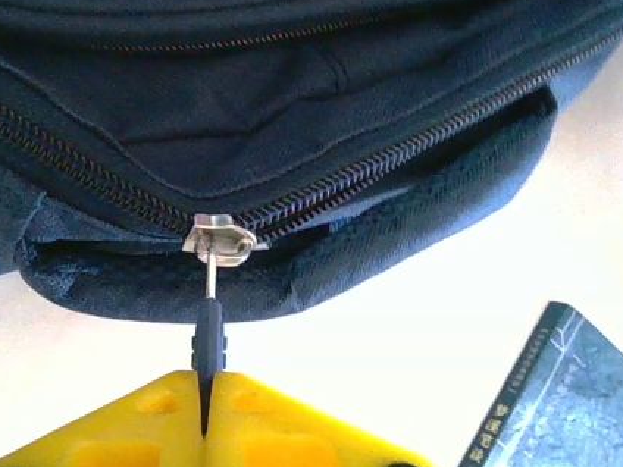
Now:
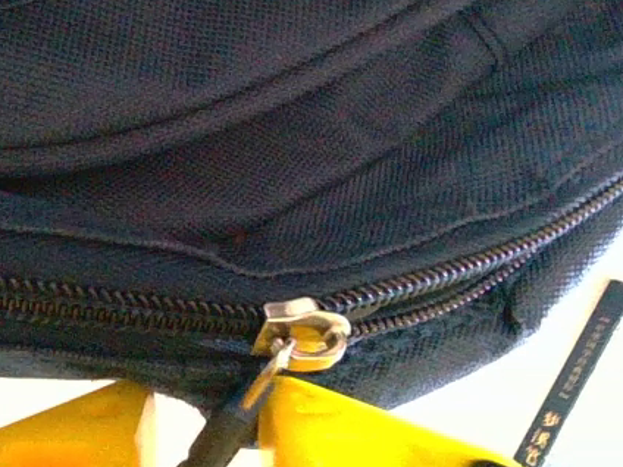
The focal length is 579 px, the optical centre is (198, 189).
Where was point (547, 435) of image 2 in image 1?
[499, 425]
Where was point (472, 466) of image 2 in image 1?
on the gripper
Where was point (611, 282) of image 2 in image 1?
[550, 303]
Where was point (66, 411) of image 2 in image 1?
on the gripper
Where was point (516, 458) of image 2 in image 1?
[473, 443]
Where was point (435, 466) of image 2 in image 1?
on the gripper
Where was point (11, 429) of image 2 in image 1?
on the gripper
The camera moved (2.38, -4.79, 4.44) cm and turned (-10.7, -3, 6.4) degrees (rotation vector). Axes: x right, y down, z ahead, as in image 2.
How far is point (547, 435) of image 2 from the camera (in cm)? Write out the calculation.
Match in image 1: (499, 425)
Lens distortion: small
Corrected for the turn = (499, 425) rotated by (10.7, 3, -6.4) degrees = (540, 277)
Shift in y = 277 - 435 = -158 px
Pixels from centre = 277 - 189 = 88 px
Depth = (focal length * move down - pixels from centre * move ahead) / shift = (579 * (-4.79) - 88 * 4.44) / (-158) = (-2773.41 - 390.72) / (-158) = -3164.13 / (-158) = 20.0 cm
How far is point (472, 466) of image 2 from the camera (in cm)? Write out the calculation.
Match in image 1: it moves with the camera, so can't triangulate
Depth by eye ~ 6.3 cm
